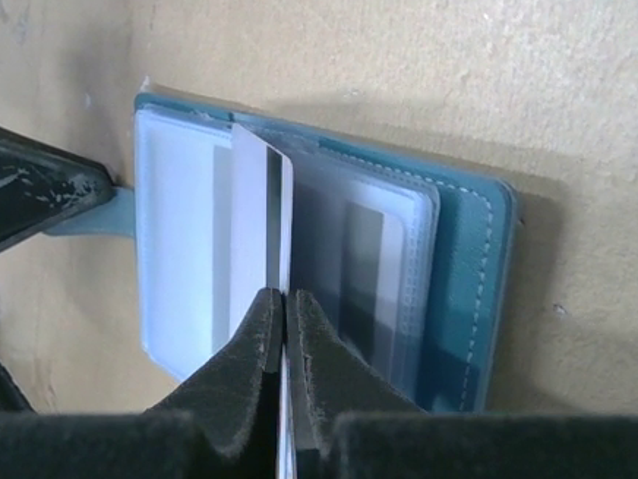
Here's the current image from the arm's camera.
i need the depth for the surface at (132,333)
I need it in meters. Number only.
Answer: 0.280
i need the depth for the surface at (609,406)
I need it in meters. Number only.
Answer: 0.124
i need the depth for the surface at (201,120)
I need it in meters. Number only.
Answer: 0.188
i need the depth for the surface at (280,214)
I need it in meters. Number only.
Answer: 0.150
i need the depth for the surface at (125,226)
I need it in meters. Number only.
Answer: 0.258
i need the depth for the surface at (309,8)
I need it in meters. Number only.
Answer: 0.166
